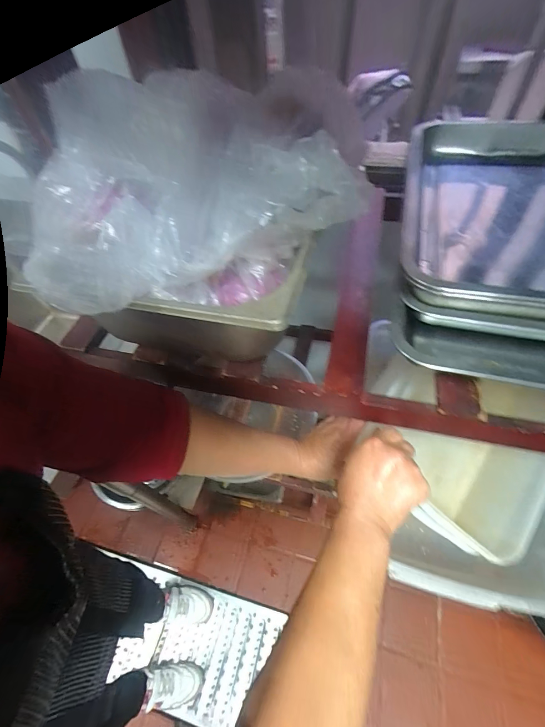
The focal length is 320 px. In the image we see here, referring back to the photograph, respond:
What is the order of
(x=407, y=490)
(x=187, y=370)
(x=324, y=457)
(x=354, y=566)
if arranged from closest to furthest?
(x=354, y=566)
(x=407, y=490)
(x=187, y=370)
(x=324, y=457)

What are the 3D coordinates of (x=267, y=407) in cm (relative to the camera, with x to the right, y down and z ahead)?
(-1.2, 9.8, 71.4)

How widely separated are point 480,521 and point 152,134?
584 mm

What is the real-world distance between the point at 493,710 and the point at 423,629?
21.2cm

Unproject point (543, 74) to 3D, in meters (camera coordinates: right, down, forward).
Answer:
(0.407, -0.434, 0.480)

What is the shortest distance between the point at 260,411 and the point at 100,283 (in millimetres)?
513

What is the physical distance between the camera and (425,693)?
826 millimetres

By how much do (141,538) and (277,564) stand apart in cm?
45.8

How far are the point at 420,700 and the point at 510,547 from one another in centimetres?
78.7

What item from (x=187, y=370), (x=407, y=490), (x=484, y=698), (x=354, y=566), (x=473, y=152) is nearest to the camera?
(x=354, y=566)

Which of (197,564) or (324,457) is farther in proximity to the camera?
(197,564)

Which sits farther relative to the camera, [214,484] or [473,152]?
[214,484]

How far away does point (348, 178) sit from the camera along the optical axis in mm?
229

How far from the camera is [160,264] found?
0.241 m

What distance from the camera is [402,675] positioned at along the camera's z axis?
844 millimetres

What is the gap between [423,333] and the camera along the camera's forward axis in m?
0.345

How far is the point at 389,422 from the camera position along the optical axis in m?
0.326

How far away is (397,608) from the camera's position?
89.6cm

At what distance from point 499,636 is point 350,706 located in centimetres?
101.3

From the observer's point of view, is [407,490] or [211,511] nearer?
[407,490]

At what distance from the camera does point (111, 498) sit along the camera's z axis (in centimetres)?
86.3

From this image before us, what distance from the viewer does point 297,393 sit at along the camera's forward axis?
0.325 m

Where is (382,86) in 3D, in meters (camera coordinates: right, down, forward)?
(0.319, -0.808, 0.931)
